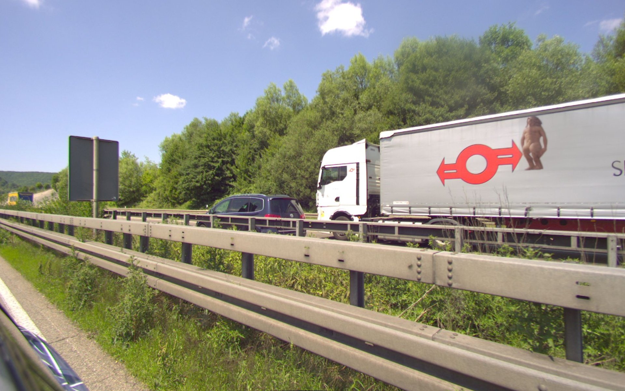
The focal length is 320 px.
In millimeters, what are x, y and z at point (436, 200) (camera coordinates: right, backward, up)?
(4079, -10279, -184)

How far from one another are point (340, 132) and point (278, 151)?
6.15 metres

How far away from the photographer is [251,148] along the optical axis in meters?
41.4

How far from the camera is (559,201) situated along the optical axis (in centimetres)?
832

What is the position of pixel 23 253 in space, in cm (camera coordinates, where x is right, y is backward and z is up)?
(-757, -867, -152)

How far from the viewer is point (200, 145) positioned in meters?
43.5

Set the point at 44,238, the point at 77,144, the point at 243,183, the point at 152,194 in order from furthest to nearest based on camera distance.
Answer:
the point at 152,194
the point at 243,183
the point at 77,144
the point at 44,238

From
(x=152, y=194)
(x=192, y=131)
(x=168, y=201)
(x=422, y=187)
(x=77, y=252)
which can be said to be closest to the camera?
(x=77, y=252)

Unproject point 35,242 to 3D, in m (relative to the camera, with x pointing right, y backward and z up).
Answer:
(-8.23, -9.81, -1.41)

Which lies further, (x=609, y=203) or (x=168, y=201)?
(x=168, y=201)

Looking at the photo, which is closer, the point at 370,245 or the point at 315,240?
the point at 315,240

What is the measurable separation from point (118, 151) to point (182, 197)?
3449 cm

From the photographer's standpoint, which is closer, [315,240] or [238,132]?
[315,240]

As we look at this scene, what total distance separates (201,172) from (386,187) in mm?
35297

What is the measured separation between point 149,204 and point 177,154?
962 cm

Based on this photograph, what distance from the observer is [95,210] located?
1293 centimetres

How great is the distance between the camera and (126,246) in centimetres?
828

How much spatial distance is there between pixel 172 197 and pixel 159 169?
407 inches

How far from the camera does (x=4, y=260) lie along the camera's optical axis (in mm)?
8275

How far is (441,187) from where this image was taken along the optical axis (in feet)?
33.5

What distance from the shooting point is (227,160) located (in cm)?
4195

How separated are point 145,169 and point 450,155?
224 ft

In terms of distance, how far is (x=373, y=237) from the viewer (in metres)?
4.60
